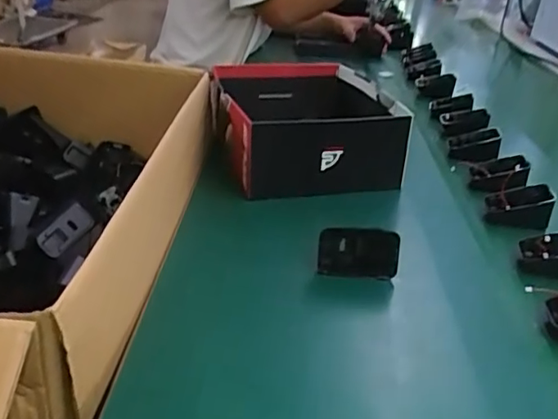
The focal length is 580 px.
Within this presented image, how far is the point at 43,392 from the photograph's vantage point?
1.172 ft

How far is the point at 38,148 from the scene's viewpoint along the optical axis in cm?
75.2

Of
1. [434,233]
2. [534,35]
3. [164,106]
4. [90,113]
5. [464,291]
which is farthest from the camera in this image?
[534,35]

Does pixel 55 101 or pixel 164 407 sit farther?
pixel 55 101

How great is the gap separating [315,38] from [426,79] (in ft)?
1.098

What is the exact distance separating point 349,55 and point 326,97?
2.154 ft

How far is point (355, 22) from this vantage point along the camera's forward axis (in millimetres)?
1371

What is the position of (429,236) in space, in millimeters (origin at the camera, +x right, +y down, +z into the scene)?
(150, 27, 576)

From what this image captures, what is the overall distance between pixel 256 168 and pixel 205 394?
0.302 m

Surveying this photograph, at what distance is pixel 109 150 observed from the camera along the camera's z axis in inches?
29.99

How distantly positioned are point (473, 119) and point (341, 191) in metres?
0.331

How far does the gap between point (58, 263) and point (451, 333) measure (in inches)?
16.25

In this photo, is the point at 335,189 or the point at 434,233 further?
the point at 335,189

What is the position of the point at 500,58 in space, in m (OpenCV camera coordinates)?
(0.744, -0.508, 1.944)

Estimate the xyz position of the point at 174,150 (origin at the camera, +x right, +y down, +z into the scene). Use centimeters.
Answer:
(-11.7, -6.6, 64.7)

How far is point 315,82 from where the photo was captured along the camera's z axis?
2.700 feet

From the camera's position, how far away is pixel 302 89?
821mm

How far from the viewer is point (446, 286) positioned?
499 millimetres

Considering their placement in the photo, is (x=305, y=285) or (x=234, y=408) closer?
(x=234, y=408)

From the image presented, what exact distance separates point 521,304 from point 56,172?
558 mm

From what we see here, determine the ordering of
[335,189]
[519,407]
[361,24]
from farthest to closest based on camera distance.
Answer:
1. [361,24]
2. [335,189]
3. [519,407]

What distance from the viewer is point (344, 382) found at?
1.341 feet

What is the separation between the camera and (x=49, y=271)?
2.034 feet
